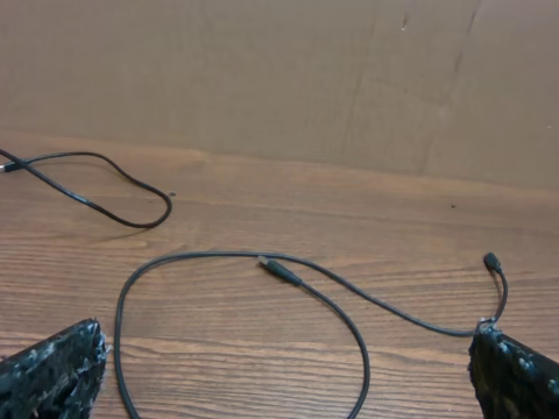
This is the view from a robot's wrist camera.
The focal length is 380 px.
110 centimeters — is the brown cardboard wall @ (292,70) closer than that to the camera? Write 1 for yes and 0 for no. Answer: 1
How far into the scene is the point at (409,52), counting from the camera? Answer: About 55.5 centimeters from the camera.
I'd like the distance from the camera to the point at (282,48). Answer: Somewhere near 54.6 centimeters.
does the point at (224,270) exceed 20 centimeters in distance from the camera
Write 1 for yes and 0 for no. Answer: 1
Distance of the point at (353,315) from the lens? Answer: Approximately 33.8 centimeters.
